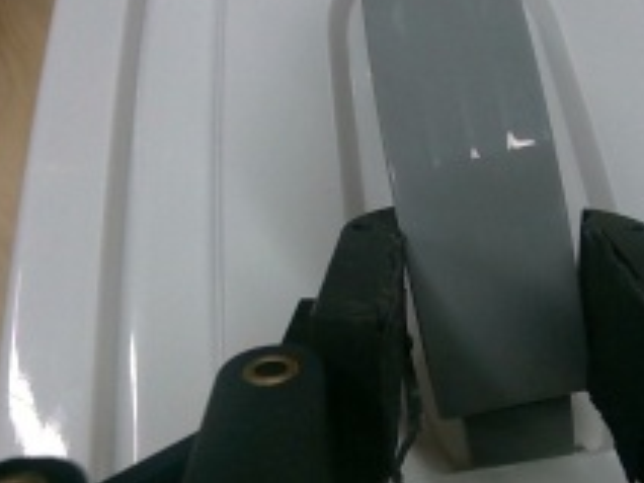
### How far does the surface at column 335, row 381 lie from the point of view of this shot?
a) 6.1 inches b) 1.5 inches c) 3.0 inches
c

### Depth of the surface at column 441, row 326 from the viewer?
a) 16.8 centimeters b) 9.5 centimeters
b

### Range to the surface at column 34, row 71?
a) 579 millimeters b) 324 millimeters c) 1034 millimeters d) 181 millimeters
b

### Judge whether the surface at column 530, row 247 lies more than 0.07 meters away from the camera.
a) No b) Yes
b

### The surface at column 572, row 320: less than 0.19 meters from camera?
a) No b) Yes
b

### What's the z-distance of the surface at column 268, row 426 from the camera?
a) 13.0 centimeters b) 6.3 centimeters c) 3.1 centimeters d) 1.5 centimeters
b

